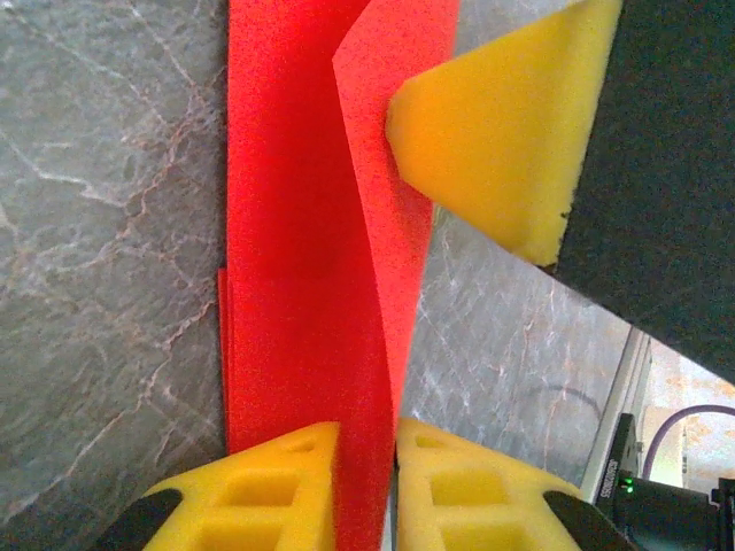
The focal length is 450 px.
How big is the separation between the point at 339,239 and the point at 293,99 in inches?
1.17

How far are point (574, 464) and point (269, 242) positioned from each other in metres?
0.292

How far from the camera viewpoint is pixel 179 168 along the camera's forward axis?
8.2cm

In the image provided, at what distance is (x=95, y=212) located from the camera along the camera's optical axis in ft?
0.231

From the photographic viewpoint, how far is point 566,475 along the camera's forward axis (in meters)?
0.282

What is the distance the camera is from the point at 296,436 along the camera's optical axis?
82mm

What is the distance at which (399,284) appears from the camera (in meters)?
0.097

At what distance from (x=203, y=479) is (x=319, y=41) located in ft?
0.277

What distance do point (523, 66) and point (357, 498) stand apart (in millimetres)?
81

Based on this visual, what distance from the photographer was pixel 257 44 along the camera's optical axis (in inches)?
3.46

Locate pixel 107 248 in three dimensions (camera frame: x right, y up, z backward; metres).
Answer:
(-0.041, 0.004, -0.072)

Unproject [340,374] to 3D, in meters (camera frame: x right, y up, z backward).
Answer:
(-0.005, -0.021, -0.096)

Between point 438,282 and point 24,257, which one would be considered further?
point 438,282

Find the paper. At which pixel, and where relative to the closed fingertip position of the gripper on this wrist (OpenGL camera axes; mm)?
(299,230), offset (-14, 44, 0)

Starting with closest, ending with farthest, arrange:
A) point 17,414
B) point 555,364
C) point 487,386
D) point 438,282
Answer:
point 17,414 < point 438,282 < point 487,386 < point 555,364

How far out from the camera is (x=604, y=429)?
37.6cm

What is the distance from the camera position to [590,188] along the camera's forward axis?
0.058 metres

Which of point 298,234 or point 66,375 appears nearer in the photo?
point 66,375
